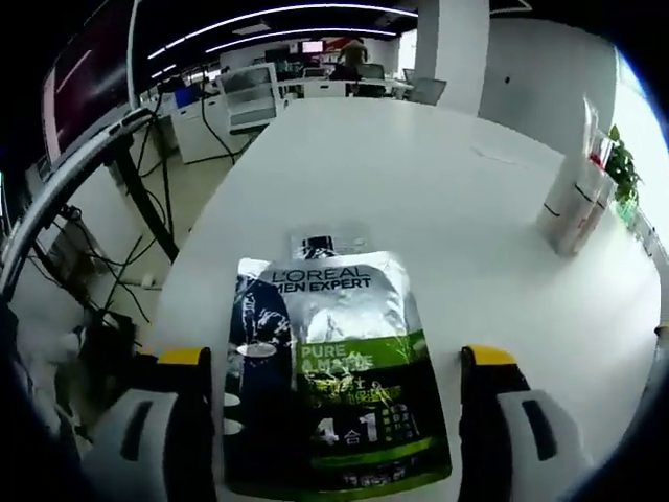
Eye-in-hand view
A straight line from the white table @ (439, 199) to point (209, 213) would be 25.1 centimetres long.
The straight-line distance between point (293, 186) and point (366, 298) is 15.6 centimetres.
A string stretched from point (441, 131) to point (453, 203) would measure 34.3 centimetres.
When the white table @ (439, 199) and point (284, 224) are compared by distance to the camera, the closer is point (284, 224).
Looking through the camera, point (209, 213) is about 20.5 centimetres away.
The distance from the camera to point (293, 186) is 23.4 centimetres.
